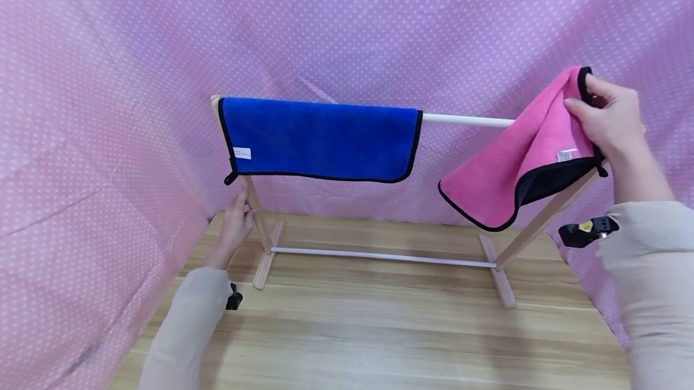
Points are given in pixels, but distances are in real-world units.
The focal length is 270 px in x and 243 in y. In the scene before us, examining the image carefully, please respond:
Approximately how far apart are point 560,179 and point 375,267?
448 millimetres

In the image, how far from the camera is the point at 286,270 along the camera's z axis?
66.7cm

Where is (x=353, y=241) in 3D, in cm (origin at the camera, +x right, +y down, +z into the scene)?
(1.7, 14.3, 74.6)

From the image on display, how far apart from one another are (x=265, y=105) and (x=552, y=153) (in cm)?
39.2

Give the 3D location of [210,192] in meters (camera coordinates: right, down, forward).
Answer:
(-0.372, -0.009, 0.733)

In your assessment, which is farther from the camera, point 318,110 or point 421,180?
point 421,180

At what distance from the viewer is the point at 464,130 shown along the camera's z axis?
0.524m

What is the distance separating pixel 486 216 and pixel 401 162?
18.8cm

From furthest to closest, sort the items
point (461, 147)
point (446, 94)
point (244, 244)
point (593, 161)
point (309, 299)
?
point (244, 244) > point (309, 299) > point (461, 147) > point (446, 94) > point (593, 161)

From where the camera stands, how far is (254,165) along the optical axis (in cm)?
44.8

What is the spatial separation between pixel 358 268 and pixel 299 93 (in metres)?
0.474

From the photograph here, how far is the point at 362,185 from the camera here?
697 millimetres

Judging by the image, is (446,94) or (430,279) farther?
(430,279)

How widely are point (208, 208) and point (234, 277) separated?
25.2 cm

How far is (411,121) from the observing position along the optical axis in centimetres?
37.5

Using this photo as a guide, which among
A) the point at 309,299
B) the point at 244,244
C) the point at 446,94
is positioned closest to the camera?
the point at 446,94

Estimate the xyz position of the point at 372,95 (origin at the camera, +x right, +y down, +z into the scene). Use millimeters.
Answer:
(49, -210, 502)

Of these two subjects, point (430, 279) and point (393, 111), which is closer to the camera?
point (393, 111)

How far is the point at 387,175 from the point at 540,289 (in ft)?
1.776

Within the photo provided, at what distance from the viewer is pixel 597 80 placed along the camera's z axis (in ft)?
1.087

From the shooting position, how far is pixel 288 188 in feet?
2.359

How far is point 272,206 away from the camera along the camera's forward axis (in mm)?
805

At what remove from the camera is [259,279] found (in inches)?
25.07
